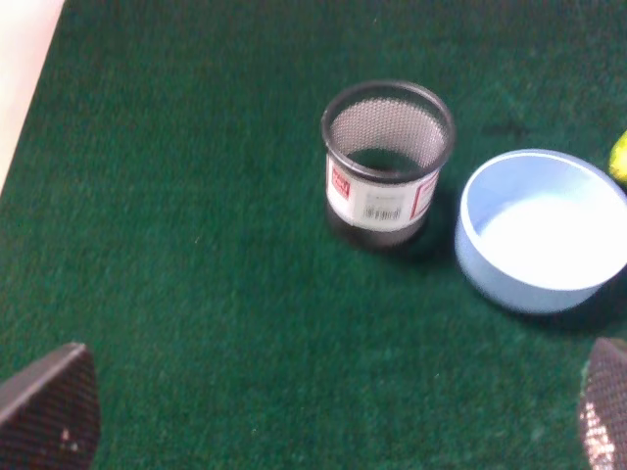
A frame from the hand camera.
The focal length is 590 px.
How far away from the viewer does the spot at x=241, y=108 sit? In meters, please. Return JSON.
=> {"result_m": 0.53}
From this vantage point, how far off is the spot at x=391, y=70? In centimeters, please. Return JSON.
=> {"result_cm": 56}
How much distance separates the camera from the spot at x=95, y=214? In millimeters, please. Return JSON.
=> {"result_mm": 469}
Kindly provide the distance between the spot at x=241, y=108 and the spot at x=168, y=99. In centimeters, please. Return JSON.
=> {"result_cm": 7}
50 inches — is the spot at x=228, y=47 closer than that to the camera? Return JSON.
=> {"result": true}
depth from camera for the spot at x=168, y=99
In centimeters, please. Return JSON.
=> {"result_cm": 54}
